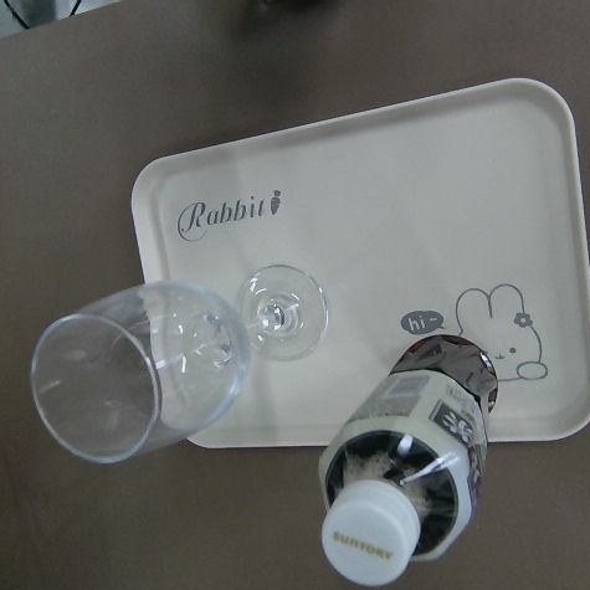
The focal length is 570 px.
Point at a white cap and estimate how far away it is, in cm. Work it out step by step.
Pixel: (372, 524)
Edges: (328, 512), (412, 551)
Span in pixels = sqrt((412 - 328)^2 + (551 - 512)^2) = 93 px
True span ≈ 3.1 cm
Distance from the camera = focal length * true span / span in pixels = 570 * 3.1 / 93 = 19.0 cm
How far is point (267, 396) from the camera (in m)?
0.409
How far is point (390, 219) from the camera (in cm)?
36.5
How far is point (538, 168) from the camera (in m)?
0.333
